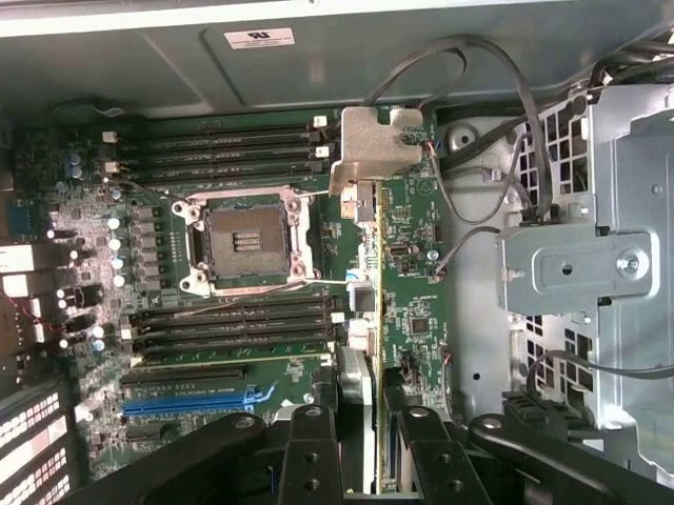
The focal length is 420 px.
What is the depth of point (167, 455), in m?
0.086
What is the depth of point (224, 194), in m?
0.296
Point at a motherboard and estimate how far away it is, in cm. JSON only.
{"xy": [416, 304], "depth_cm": 30.8}
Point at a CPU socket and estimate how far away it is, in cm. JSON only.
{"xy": [243, 239], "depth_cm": 29.9}
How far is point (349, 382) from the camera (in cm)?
14.1
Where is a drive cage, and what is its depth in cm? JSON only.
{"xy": [570, 267], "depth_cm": 22.9}
